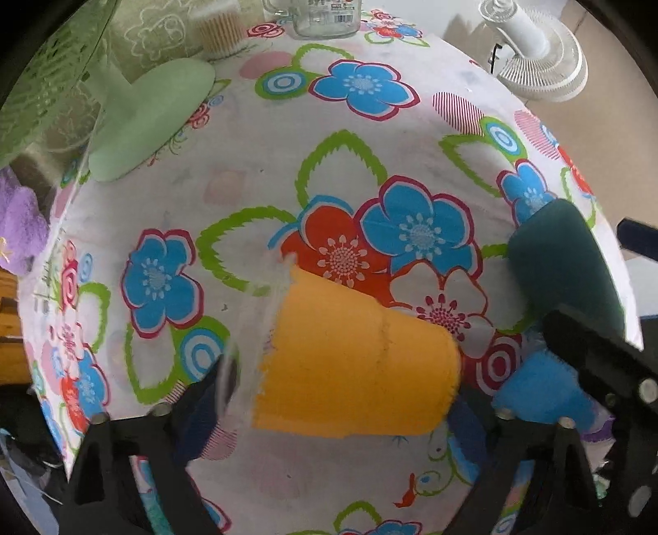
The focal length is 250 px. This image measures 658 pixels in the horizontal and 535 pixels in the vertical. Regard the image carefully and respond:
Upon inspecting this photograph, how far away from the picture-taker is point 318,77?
0.164 metres

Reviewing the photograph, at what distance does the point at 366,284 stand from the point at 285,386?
0.082m

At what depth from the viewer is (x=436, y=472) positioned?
0.393ft

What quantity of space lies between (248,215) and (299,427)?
12.2 cm

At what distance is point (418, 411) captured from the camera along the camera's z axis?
0.258ft

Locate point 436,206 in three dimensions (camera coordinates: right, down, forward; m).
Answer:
(0.066, -0.050, 0.143)

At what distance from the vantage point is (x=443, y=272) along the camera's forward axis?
13.7 centimetres

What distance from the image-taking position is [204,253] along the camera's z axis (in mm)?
143

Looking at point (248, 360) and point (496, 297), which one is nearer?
point (248, 360)

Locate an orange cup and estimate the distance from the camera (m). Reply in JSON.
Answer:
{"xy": [353, 361], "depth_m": 0.074}

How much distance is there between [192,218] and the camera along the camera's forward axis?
147 millimetres

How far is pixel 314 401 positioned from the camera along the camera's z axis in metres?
0.070

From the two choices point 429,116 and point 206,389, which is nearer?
point 206,389

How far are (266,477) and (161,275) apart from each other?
5.85 inches

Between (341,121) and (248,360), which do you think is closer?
(248,360)

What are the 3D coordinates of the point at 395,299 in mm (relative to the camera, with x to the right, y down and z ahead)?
(35, 7, 136)

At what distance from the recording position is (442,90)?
6.29 inches

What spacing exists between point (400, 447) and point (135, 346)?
0.188 metres
